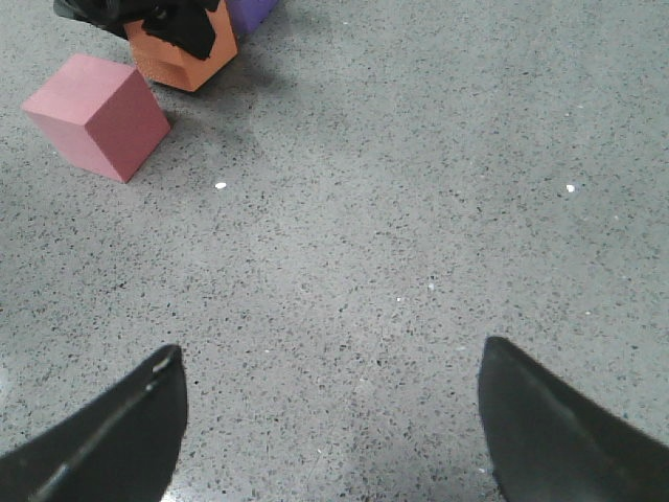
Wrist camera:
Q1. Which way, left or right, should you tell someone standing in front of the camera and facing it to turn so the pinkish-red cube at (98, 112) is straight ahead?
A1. Right

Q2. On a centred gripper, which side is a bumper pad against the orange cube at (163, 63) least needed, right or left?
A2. Right

